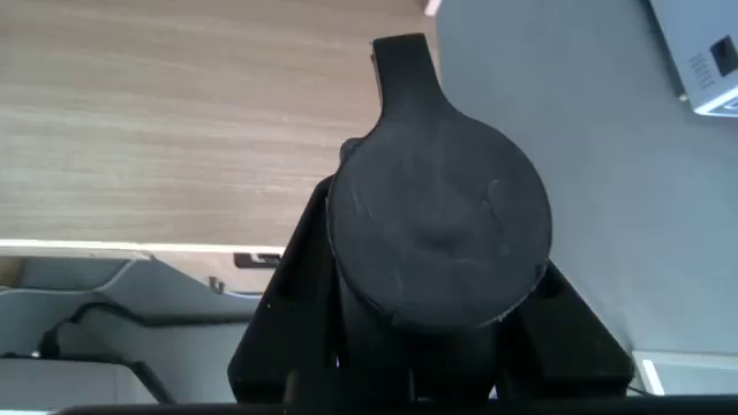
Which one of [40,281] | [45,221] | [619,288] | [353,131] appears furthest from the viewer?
[619,288]

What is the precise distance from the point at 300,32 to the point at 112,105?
23.3 centimetres

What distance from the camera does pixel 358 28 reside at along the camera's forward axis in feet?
1.645

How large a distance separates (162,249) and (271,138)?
0.528ft

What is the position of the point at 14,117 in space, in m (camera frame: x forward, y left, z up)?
(0.365, 0.348, 0.088)

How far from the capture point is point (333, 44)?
0.483 meters

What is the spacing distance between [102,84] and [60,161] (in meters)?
0.095

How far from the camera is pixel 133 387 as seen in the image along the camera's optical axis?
928 mm

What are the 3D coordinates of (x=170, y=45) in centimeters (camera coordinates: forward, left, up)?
(43.0, 22.9, 18.6)

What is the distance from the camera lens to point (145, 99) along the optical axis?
15.80 inches

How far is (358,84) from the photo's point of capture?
0.472 meters

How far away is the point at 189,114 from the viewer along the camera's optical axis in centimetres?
40.7

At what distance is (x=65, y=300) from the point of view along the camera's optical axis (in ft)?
2.986

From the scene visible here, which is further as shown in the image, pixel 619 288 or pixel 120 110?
pixel 619 288

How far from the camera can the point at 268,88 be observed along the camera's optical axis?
44.1 centimetres

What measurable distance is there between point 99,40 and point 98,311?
2.549 ft

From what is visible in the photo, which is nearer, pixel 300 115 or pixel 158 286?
pixel 300 115
